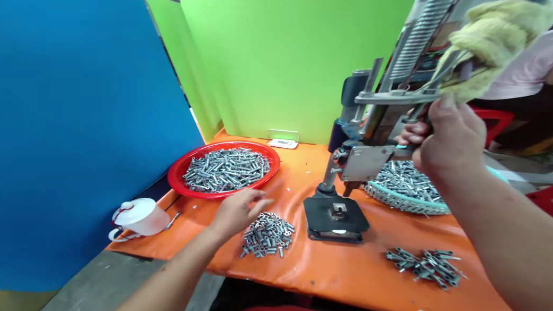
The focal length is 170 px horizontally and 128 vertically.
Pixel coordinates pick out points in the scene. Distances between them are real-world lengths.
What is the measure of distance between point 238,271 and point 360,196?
39.7 centimetres

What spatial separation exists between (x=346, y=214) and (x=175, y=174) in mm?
487

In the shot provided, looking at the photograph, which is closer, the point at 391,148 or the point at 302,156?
the point at 391,148

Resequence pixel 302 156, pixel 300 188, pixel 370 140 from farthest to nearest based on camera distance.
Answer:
pixel 302 156 > pixel 300 188 > pixel 370 140

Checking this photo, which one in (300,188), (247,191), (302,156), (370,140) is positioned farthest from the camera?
(302,156)

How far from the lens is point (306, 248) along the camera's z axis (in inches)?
13.78

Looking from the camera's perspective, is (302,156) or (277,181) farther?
(302,156)

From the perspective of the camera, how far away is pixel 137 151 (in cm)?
41.4

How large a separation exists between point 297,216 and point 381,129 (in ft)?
1.10

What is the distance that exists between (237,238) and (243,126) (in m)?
0.63

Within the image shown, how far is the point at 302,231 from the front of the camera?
1.266ft

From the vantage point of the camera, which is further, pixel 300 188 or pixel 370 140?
pixel 300 188

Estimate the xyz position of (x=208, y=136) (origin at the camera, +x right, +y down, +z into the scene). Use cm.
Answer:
(-35.2, -13.0, 83.6)

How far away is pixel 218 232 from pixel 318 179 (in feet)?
1.27

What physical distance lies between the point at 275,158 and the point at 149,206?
1.212ft

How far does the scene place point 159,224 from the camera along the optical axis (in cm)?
38.2

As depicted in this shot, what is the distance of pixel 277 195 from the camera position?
1.623 ft

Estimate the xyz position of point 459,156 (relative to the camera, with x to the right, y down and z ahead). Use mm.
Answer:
(194, 3, 198)

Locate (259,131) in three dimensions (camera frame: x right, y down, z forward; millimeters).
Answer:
(-86, -149, 803)

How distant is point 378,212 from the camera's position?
1.416 feet

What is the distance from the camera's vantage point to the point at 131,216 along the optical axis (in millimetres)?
336

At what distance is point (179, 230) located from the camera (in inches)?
15.27

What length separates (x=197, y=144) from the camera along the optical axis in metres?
0.59
